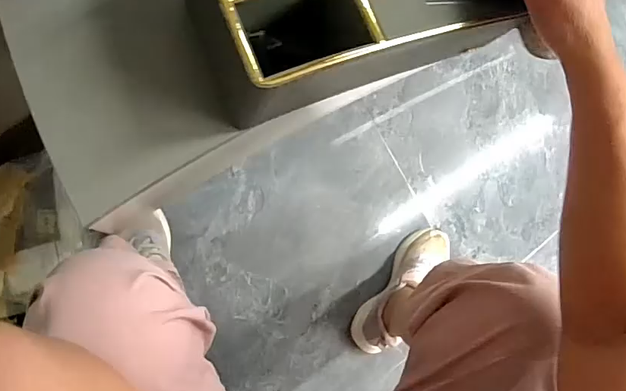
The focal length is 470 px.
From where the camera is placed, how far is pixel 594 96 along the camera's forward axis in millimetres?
278

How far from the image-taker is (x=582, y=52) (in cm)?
27.6

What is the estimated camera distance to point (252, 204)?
803mm

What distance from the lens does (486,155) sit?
3.155 ft

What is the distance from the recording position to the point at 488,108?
0.976 meters

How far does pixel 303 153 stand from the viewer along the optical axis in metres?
0.845

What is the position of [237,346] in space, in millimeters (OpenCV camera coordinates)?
(-132, 249, 753)

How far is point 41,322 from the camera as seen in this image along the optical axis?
0.846ft

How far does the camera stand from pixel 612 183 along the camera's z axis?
10.76 inches

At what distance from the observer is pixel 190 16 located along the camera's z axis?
39.2 centimetres

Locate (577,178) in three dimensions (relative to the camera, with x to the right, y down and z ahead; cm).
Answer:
(19.3, -1.5, 30.5)

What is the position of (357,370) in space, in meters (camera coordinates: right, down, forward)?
(0.075, 0.318, 0.807)
